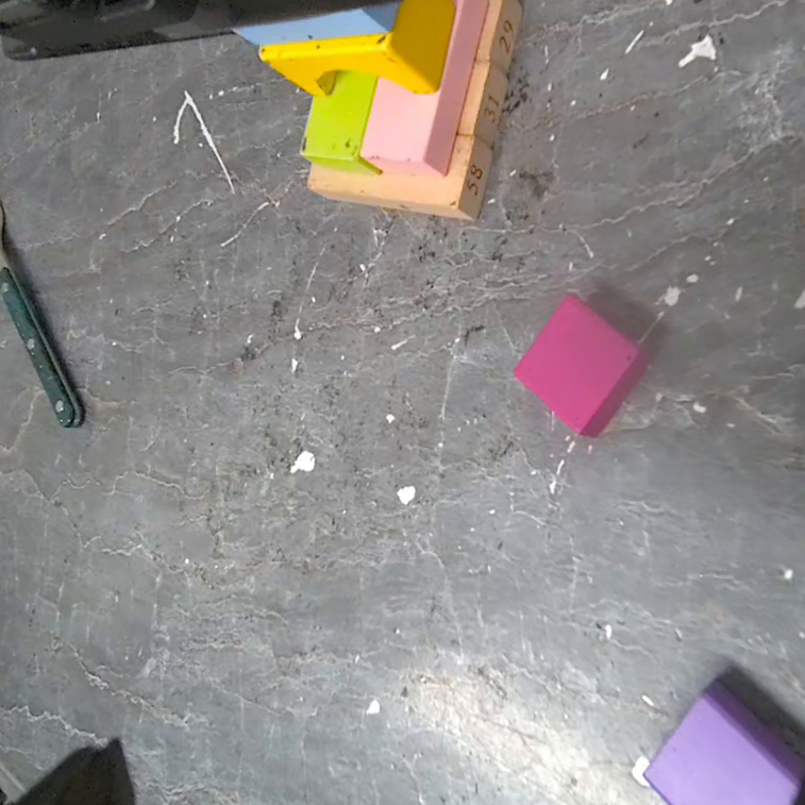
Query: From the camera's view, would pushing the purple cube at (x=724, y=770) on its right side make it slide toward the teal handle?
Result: yes
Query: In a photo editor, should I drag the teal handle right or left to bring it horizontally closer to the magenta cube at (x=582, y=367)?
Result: right
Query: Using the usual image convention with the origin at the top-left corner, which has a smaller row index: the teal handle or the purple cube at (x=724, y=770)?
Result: the teal handle
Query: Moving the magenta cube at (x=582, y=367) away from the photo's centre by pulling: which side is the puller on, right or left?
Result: right
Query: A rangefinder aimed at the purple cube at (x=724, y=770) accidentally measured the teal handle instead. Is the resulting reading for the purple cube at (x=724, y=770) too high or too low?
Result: too high
